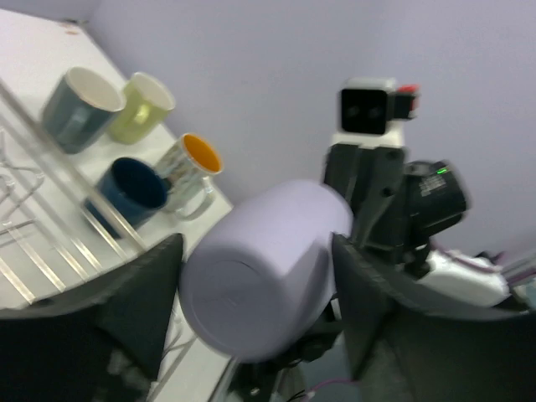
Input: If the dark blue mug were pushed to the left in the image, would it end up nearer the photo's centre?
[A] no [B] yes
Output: [A] no
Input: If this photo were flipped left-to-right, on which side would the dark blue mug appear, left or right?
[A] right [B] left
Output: [A] right
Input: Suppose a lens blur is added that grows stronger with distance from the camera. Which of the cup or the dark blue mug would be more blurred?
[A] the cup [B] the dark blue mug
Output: [B] the dark blue mug
